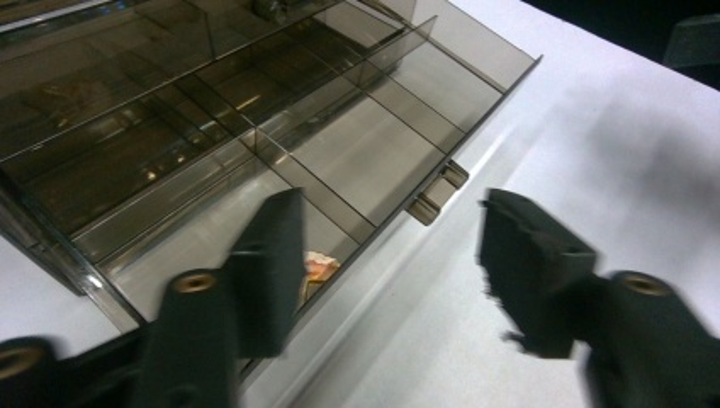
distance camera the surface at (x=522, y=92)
around 279 mm
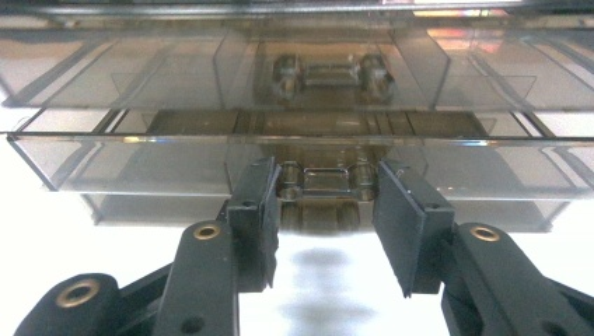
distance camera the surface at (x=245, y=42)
around 73 mm
